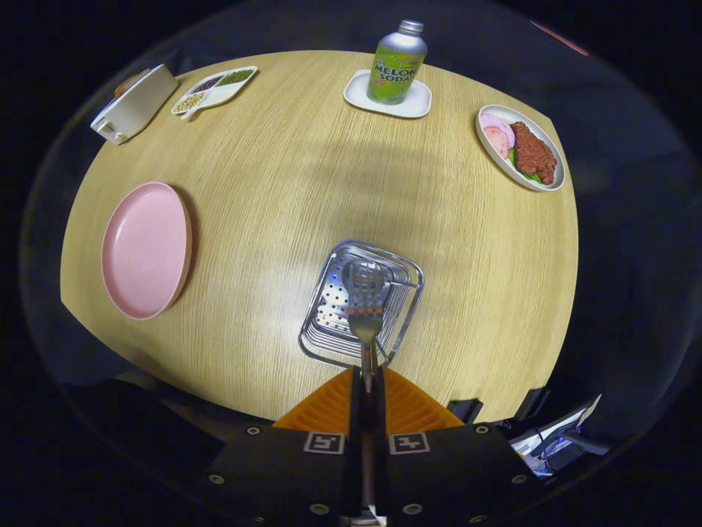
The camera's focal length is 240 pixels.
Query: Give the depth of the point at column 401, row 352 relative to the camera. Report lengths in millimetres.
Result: Somewhere near 274 mm.
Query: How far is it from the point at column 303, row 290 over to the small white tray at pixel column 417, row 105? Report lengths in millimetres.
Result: About 366 mm, straight-line.
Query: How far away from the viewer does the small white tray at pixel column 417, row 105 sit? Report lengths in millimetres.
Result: 294 mm from the camera.
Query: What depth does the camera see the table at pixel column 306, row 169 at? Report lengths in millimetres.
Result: About 285 mm from the camera.
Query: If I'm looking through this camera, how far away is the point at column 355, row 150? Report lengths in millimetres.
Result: Roughly 288 mm.
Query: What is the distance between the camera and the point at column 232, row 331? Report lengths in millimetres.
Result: I'd say 272 mm.
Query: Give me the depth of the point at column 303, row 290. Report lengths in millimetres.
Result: The camera is 277 mm from the point at column 303, row 290.
